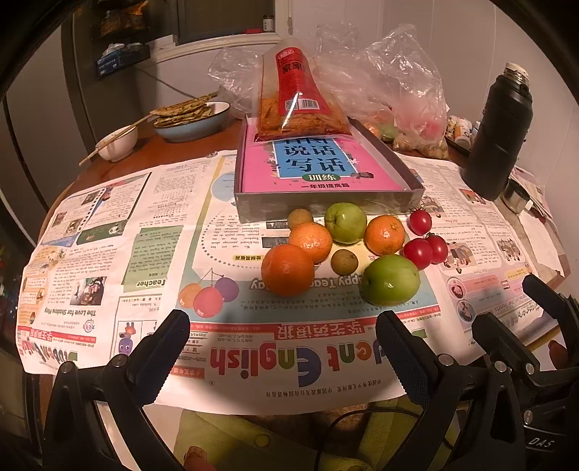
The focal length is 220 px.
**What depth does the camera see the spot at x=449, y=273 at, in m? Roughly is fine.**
0.20

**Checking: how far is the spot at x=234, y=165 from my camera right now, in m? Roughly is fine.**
0.33

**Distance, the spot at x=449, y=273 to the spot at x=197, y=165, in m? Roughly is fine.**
0.39

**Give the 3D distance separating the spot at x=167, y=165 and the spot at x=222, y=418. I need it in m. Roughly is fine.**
0.39

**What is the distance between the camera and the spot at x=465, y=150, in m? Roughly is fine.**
0.42

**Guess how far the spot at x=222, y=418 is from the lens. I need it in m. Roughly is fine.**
0.15

